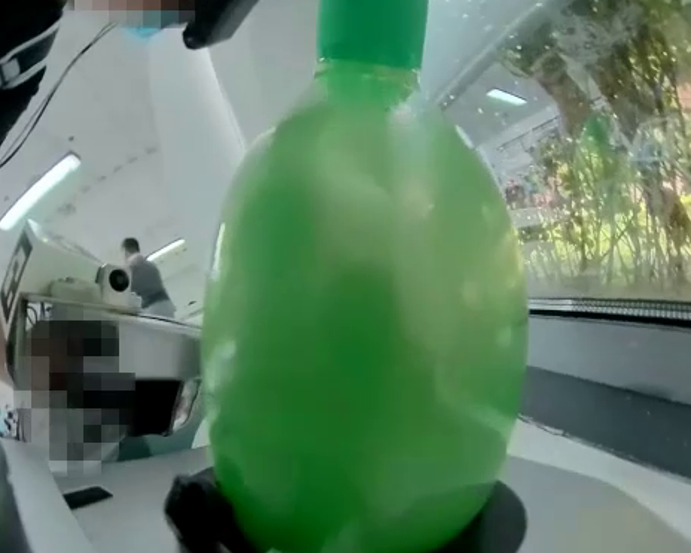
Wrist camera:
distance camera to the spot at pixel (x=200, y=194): 54.3 cm
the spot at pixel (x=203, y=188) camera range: 54.5 cm
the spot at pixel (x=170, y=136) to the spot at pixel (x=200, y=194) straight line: 22.7 cm
